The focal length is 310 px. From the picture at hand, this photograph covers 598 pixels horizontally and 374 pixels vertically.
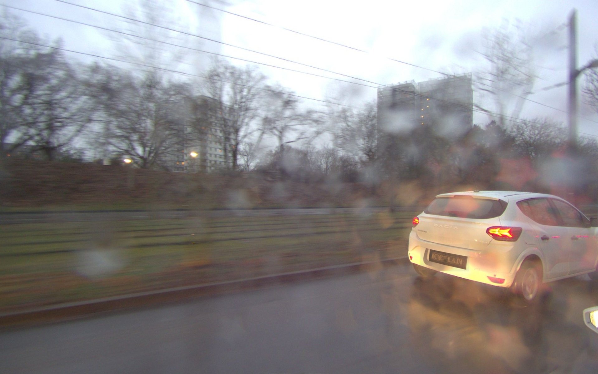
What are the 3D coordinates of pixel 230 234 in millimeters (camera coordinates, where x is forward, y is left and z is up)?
(8738, 2008, -1229)

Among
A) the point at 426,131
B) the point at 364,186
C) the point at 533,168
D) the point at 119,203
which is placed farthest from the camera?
the point at 533,168

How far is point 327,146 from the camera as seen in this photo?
4005cm

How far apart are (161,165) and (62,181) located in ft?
32.7

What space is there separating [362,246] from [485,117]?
277 inches

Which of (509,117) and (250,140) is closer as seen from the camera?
(509,117)

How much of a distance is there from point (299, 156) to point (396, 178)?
62.8ft

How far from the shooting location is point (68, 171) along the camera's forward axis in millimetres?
22612

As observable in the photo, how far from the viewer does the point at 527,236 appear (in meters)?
4.12

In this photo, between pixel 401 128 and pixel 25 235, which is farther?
pixel 401 128

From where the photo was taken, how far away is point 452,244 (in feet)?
12.6

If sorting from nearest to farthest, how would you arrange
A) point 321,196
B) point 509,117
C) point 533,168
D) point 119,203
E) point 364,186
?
point 509,117 < point 119,203 < point 321,196 < point 364,186 < point 533,168

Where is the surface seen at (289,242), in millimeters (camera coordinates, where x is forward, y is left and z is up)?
(7712, 286, -1278)

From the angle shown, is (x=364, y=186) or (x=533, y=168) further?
(x=533, y=168)

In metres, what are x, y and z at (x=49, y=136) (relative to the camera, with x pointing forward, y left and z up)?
(25.88, 21.22, 4.27)

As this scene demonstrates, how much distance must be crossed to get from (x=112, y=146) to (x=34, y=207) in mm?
9656

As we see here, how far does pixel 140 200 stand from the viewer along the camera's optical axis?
21798 mm

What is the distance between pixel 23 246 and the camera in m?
6.63

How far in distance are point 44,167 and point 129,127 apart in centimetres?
722

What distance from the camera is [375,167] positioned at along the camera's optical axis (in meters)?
35.4

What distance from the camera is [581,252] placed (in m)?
4.89

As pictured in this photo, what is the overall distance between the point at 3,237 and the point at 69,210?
12036 mm

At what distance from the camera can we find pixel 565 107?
12.5 metres
